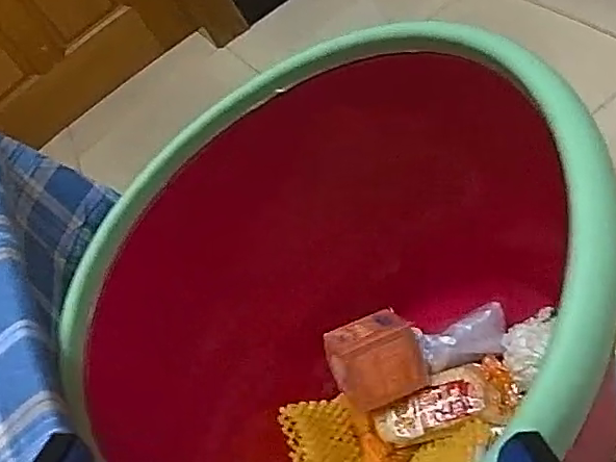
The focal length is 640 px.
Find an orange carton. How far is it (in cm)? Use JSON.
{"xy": [374, 356], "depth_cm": 39.1}
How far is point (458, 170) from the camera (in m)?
0.327
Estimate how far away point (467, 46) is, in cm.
23.0
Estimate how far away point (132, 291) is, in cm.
32.1
